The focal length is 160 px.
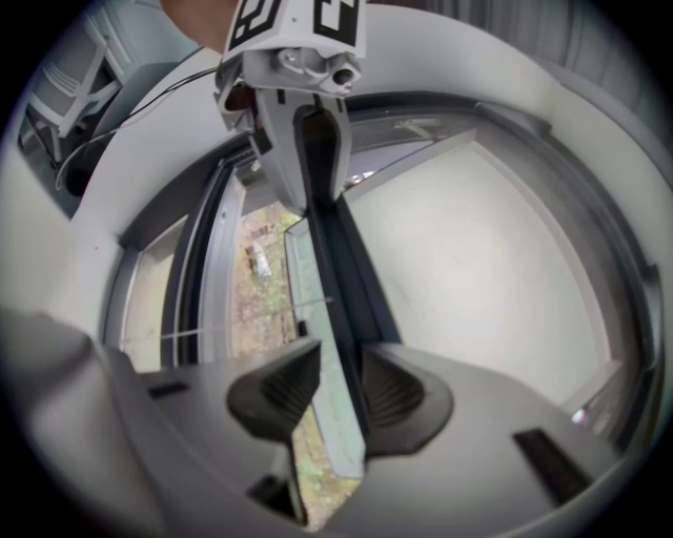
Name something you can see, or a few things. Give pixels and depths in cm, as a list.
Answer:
- bar (341, 273): 13.3 cm

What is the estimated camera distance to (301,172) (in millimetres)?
111

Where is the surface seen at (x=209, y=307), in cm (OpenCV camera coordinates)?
(-18.9, 6.4, 19.0)

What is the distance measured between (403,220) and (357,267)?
0.35 metres

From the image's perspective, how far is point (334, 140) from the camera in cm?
12.9

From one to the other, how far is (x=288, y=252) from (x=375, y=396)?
0.51 m

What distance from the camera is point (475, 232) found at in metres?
0.31

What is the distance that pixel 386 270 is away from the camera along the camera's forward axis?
1.289ft

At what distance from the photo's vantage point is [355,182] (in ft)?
1.58

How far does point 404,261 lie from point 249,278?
1.78 metres

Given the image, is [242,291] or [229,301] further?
[242,291]

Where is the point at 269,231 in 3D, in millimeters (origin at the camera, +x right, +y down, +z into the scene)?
(-996, -459, 2138)

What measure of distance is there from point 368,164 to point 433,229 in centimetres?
30.6

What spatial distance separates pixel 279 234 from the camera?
2.13 m

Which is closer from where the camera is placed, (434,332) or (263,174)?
(434,332)

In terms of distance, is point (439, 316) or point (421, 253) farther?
point (421, 253)

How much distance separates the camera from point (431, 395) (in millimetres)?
44

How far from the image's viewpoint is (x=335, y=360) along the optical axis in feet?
1.20
